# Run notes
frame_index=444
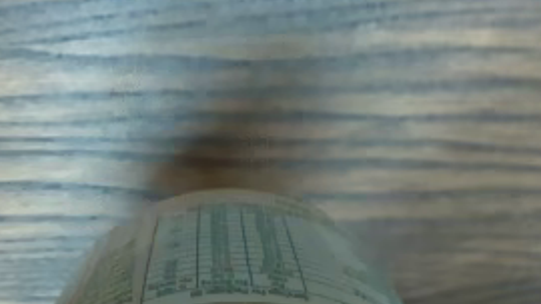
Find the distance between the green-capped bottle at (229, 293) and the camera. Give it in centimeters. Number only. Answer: 7.9
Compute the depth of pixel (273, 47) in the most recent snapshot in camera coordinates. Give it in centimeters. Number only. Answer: 17.6
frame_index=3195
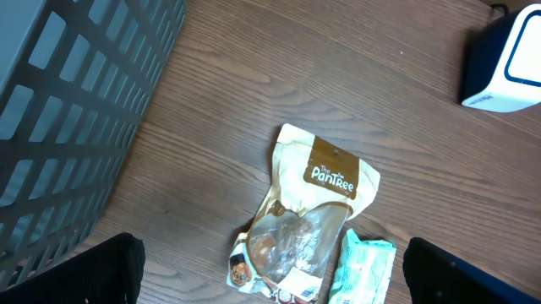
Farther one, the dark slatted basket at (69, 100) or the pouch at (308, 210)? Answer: pouch
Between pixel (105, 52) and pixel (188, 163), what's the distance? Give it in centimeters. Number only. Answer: 19.0
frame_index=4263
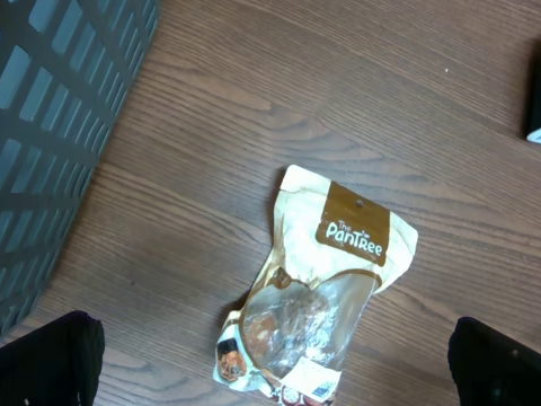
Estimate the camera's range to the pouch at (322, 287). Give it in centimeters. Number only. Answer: 33.8
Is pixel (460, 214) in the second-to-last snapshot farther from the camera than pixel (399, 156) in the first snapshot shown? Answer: Yes
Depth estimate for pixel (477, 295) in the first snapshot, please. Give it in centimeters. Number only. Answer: 19.2
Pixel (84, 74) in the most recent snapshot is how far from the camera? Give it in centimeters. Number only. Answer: 22.8
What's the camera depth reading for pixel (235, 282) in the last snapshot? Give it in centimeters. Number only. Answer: 36.6
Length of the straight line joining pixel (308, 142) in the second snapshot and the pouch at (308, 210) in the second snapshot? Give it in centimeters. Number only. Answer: 8.4
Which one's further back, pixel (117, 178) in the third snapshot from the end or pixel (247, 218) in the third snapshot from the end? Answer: pixel (117, 178) in the third snapshot from the end
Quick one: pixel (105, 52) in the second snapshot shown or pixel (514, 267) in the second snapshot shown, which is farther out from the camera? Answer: pixel (514, 267) in the second snapshot shown
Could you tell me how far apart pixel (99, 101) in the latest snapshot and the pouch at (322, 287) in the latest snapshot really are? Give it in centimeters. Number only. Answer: 24.4
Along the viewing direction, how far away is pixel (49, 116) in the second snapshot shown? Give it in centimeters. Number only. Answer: 15.5
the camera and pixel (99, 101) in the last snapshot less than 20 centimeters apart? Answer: No
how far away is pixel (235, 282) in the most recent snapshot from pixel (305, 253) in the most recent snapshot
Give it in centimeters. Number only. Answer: 8.0
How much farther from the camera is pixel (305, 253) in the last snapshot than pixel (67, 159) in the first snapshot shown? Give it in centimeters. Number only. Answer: 16.1
